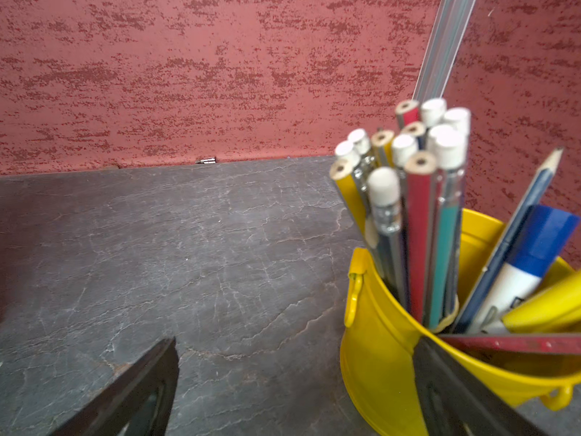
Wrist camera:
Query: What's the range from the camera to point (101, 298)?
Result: Point (101, 298) is at a depth of 233 mm.
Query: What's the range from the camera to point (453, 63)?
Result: Point (453, 63) is at a depth of 369 mm.
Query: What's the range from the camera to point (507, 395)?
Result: Point (507, 395) is at a depth of 98 mm.
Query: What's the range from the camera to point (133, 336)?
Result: Point (133, 336) is at a depth of 208 mm.
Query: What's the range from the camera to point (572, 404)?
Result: Point (572, 404) is at a depth of 175 mm.
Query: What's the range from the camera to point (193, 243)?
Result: Point (193, 243) is at a depth of 285 mm.
